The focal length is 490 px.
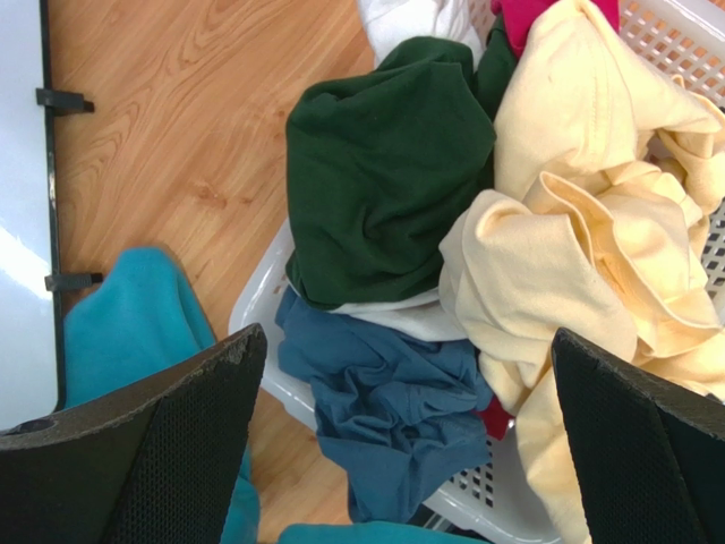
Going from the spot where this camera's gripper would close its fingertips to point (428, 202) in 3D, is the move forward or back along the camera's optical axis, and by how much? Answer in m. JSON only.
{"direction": "forward", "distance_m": 0.100}

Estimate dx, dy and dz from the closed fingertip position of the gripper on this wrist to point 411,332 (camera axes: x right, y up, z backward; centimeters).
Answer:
(1.5, -1.5, -13.2)

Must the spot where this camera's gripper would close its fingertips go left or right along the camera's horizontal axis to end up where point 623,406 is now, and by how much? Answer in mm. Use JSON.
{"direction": "right", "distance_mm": 39}

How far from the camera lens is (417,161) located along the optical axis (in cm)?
24.4

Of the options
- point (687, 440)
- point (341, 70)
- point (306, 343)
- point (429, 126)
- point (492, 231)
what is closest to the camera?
point (687, 440)

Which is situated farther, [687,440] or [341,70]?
[341,70]

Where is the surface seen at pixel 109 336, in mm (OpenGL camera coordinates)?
(-201, -52, -411)

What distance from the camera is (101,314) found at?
16.21 inches

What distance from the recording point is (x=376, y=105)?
0.776ft

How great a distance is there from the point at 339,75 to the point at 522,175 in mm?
227

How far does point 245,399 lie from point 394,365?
16.1 centimetres

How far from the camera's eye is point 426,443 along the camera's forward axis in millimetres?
285

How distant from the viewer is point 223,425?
121 millimetres

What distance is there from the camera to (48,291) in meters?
0.41

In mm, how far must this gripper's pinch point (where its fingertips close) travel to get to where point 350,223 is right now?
115

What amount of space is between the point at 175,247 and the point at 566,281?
340 millimetres

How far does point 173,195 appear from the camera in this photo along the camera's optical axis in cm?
43.2

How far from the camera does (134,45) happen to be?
0.43 meters

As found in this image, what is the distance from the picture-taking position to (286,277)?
12.23 inches

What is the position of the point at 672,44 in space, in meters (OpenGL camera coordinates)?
(0.203, 0.149, -0.300)

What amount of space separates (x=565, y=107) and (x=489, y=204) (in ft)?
0.25

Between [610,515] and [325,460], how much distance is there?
0.34m

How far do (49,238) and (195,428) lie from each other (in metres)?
0.38

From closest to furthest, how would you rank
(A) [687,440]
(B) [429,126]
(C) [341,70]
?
(A) [687,440] < (B) [429,126] < (C) [341,70]

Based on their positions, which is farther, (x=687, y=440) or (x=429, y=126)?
(x=429, y=126)

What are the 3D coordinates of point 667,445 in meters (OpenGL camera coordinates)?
(0.052, -0.030, -0.077)

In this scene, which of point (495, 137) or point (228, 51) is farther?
point (228, 51)
